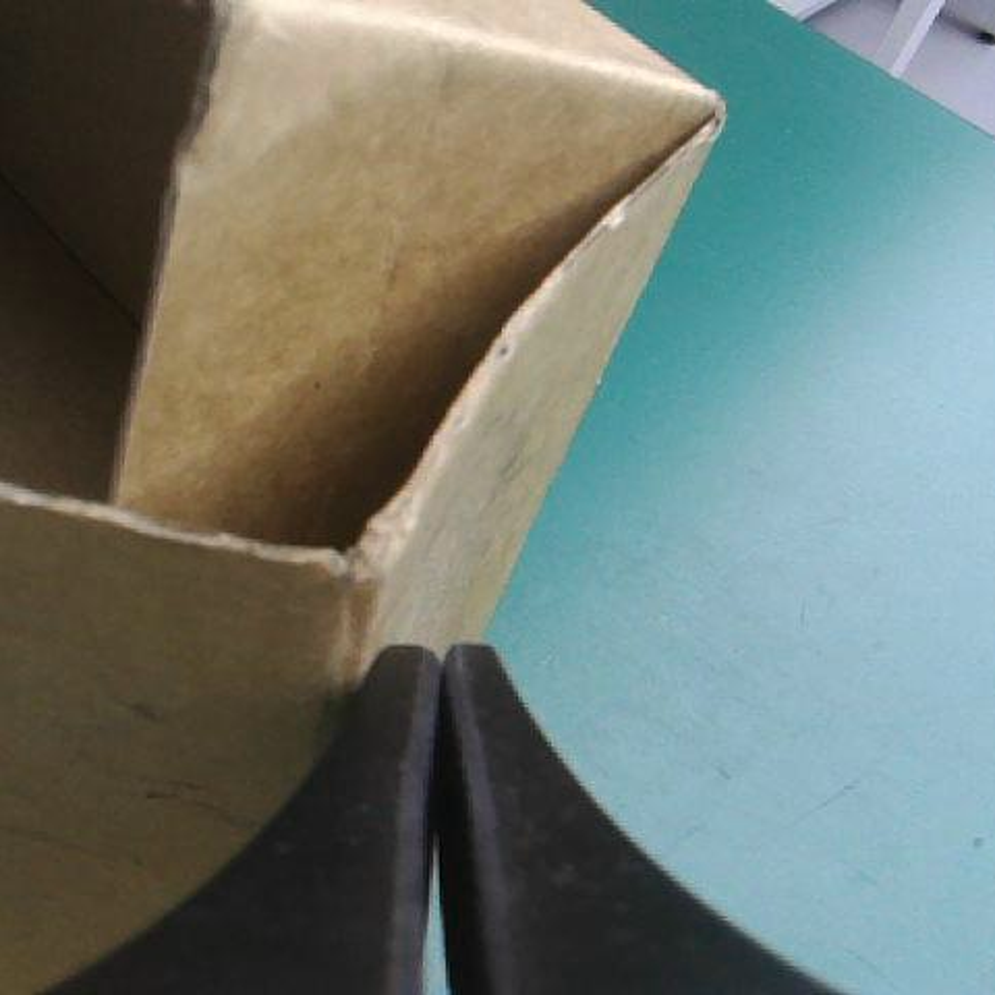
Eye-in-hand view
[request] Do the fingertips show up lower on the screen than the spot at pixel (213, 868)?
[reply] No.
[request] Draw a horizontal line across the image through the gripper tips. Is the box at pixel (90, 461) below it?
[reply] No.
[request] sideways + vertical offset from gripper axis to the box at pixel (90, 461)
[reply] Left 0.096 m and down 0.032 m.
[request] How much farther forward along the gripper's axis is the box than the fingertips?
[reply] Around 0.165 m.
